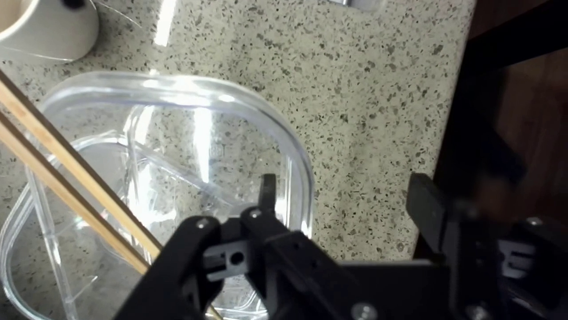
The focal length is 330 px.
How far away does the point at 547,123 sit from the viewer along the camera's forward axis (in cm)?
116.2

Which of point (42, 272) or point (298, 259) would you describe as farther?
point (42, 272)

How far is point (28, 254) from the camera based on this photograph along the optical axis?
0.904 ft

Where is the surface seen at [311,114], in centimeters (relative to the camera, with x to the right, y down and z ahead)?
(2.3, -4.2, 29.1)

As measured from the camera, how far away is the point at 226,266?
0.381 feet

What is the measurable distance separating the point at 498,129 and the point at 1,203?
1339 mm

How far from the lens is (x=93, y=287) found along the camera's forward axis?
0.282m

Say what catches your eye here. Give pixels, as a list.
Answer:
- clear plastic container [177, 89]

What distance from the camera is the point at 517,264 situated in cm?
11.6

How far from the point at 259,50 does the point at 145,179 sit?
15.0cm

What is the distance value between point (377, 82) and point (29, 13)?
0.253 meters

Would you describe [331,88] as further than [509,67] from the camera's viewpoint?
No

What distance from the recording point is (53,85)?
0.889ft

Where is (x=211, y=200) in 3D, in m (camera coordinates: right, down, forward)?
(-0.065, 0.034, 0.286)

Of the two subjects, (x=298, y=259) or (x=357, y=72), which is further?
(x=357, y=72)

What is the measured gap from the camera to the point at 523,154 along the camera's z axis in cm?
116.9

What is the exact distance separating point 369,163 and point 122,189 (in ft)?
0.718

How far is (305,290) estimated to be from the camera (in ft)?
0.262
